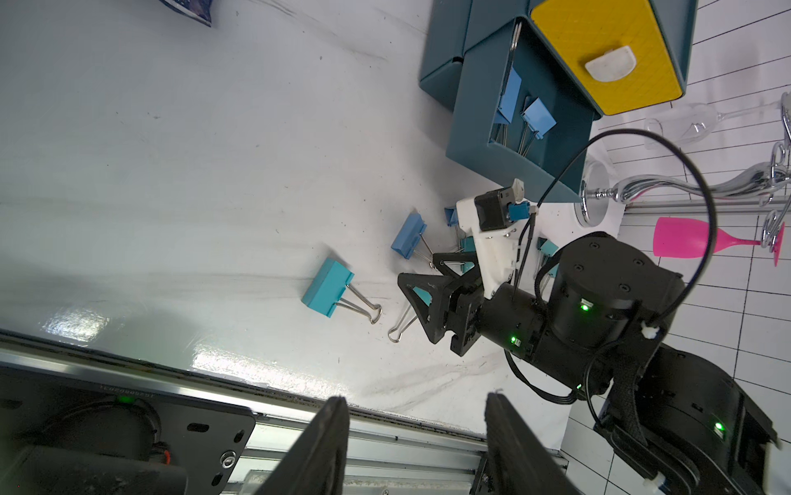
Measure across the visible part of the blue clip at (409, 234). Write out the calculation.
Actual size: about 5.3 cm
Endpoints: (399, 253), (421, 216)
Size in pixels = sqrt((421 - 399)^2 + (253 - 216)^2) = 43 px
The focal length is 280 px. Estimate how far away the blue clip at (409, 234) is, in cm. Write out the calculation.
Depth = focal length * actual size / size in pixels = 280 * 5.3 / 43 = 34.5 cm
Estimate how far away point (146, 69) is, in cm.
20.9
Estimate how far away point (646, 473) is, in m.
0.175
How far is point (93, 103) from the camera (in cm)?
19.5
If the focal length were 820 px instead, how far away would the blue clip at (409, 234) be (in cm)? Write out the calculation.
Depth = focal length * actual size / size in pixels = 820 * 5.3 / 43 = 101.1 cm
